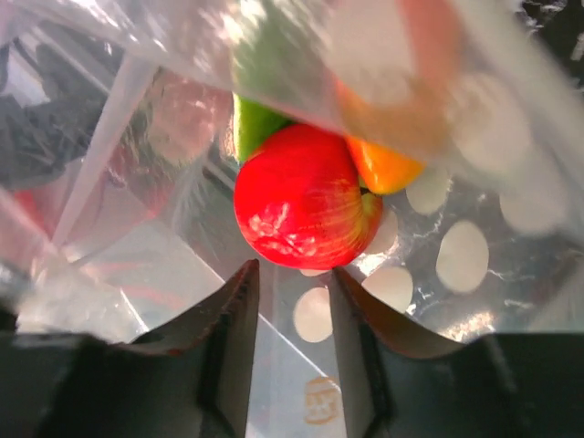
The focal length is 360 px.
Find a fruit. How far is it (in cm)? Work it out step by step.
Location: (386, 171)
Endpoints: (370, 189), (387, 148)
Size in pixels = sqrt((387 - 370)^2 + (189 - 148)^2) = 44 px
Real size: about 1.9 cm
Distance from the camera = focal length * real size / size in pixels = 360 * 1.9 / 44 = 15.5 cm
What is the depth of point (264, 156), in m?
0.177
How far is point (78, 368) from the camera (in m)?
0.033
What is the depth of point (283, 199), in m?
0.164
